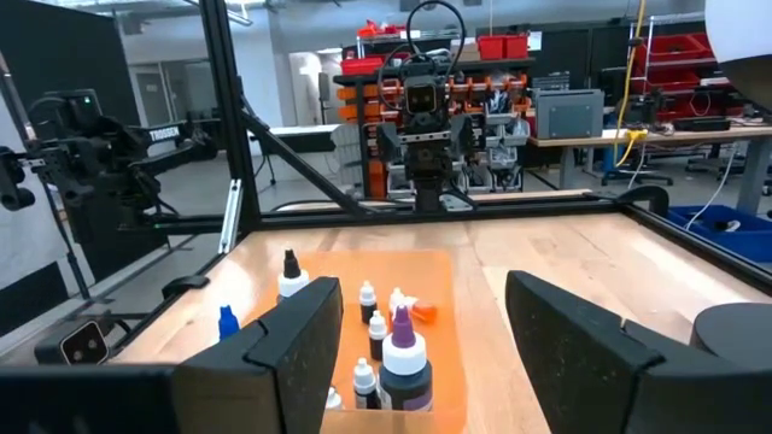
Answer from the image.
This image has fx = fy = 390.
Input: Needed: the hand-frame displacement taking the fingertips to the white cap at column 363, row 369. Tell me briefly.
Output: 30 mm left, 160 mm down and 146 mm forward from the fingertips.
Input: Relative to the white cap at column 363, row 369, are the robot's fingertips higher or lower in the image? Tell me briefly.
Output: The robot's fingertips are higher in the image.
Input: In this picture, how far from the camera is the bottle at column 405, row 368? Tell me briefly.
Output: 235 mm, roughly.
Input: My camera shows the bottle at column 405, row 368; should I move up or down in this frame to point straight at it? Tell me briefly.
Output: Nudge it down.
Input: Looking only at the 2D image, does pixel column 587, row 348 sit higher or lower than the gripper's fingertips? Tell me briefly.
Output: In the 2D image, pixel column 587, row 348 appears lower than the gripper's fingertips.
